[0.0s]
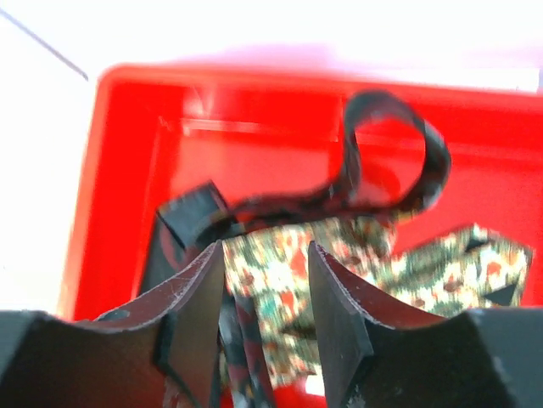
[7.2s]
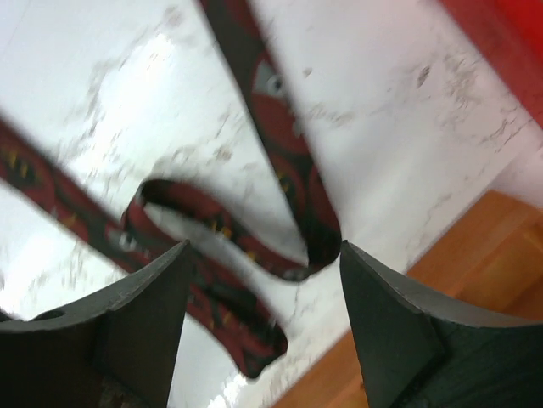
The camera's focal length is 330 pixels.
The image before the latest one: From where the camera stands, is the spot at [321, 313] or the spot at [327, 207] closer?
spot at [321, 313]
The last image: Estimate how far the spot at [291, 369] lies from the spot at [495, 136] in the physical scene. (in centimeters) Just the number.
25.3
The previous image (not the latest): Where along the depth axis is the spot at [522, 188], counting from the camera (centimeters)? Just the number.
28.9
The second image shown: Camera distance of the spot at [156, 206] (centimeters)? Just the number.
25.5
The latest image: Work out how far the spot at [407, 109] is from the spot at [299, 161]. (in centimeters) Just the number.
8.6
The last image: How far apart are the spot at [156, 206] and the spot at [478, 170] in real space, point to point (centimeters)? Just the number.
24.6
